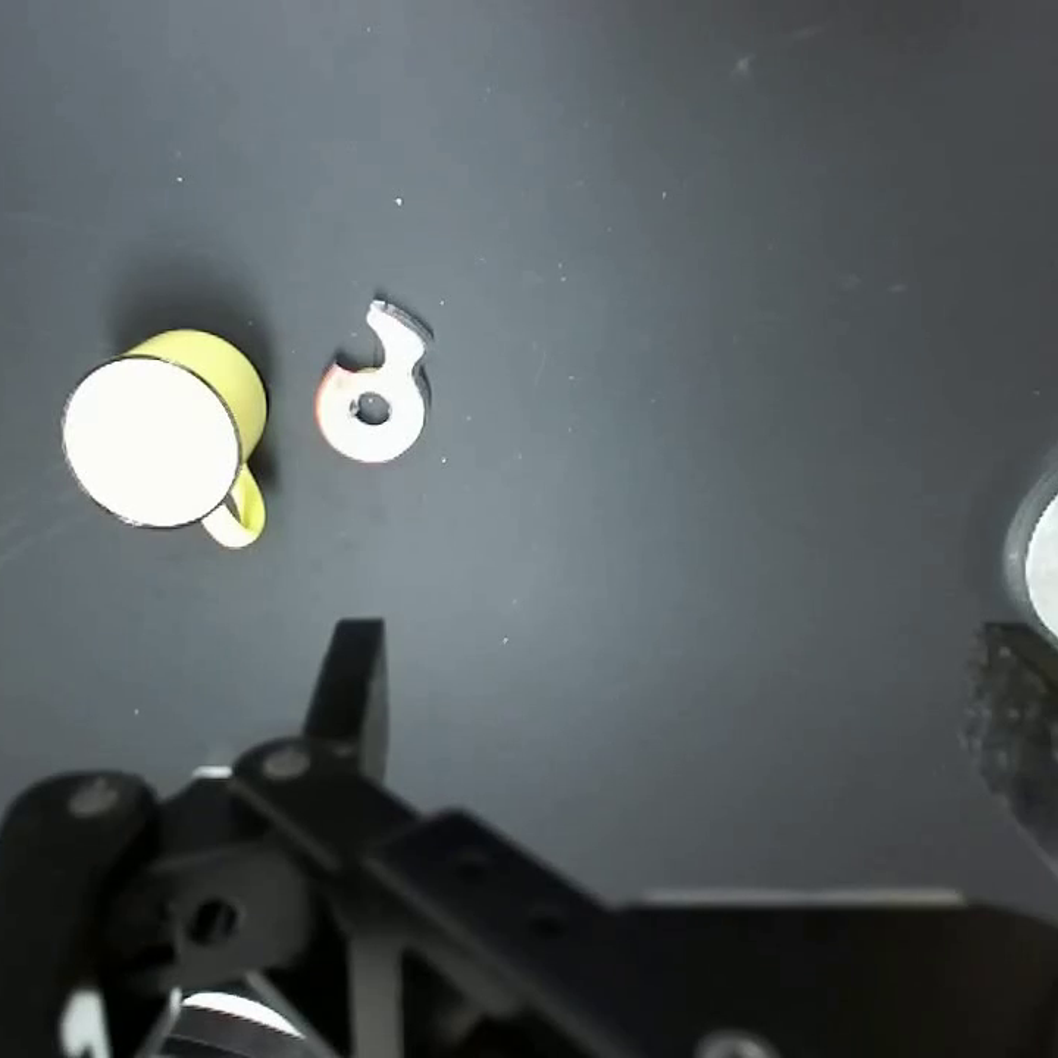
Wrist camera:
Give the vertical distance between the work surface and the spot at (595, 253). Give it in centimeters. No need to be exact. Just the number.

0

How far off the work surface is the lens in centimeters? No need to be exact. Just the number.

61

